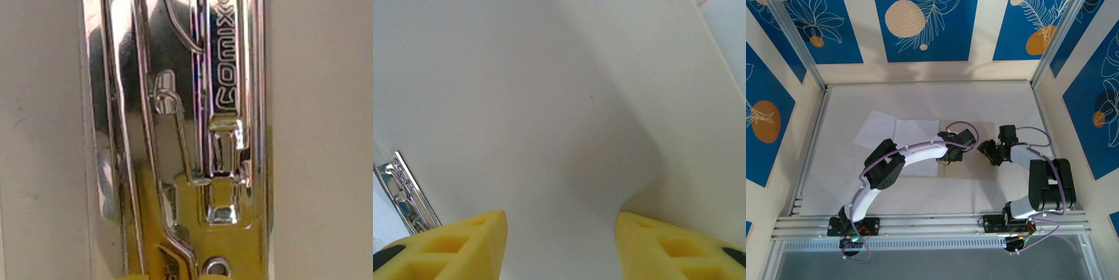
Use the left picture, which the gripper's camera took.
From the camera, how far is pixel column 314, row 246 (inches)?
Around 4.4 inches

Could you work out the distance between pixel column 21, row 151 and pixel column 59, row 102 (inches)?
Around 0.5 inches

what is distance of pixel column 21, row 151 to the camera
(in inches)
Around 4.1 inches

